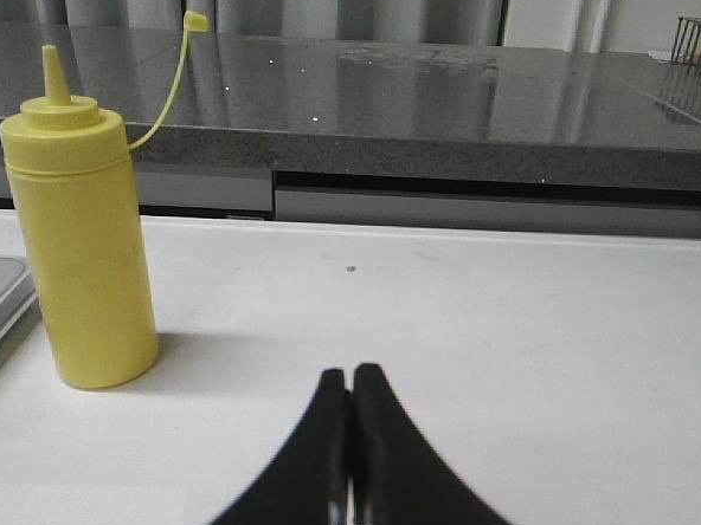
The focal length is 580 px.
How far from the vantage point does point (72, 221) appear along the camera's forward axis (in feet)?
1.00

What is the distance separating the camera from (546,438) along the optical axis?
13.66 inches

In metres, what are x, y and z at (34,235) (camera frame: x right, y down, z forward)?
(-0.167, -0.014, 0.311)

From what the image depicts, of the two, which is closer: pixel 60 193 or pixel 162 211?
pixel 60 193

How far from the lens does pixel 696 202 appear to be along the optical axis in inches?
23.38

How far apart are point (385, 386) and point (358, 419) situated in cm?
1.3

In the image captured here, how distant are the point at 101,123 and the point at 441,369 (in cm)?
25.9

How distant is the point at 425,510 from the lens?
0.07 m

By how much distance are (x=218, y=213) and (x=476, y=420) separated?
35.7 cm

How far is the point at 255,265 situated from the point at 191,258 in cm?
5.8

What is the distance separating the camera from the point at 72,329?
33.9cm

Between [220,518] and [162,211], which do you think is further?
[162,211]

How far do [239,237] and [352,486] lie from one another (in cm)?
48.2

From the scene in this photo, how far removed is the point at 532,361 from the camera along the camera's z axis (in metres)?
0.41

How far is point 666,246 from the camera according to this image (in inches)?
22.83

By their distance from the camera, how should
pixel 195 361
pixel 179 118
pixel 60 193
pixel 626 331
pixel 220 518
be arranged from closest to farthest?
pixel 220 518 → pixel 60 193 → pixel 195 361 → pixel 626 331 → pixel 179 118

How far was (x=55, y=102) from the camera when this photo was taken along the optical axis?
300mm

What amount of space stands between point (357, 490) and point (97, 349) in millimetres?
295

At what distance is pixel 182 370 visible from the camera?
1.268 feet

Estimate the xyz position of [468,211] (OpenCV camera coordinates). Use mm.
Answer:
(120, -53, 595)

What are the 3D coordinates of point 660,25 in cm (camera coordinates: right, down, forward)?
(56.1, -43.0, 105.8)

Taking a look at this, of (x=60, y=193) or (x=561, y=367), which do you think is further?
(x=561, y=367)

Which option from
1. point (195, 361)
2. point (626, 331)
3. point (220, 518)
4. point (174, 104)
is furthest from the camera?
point (174, 104)
